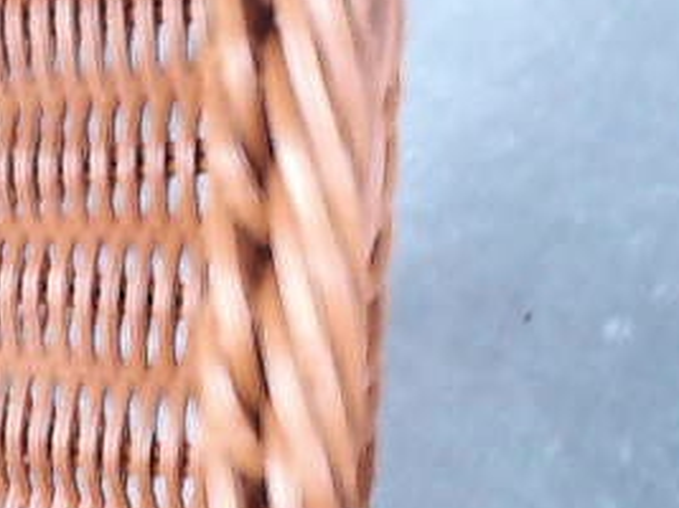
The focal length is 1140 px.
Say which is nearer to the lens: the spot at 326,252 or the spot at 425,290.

The spot at 326,252.

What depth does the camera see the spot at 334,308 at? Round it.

About 0.09 meters.

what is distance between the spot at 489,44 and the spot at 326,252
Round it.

About 0.55 meters.

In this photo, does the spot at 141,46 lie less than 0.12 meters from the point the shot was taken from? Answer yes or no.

No.

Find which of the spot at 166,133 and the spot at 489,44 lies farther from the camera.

The spot at 489,44.

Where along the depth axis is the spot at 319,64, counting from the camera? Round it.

About 0.09 meters.

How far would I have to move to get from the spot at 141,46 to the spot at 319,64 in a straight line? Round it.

About 0.09 meters.

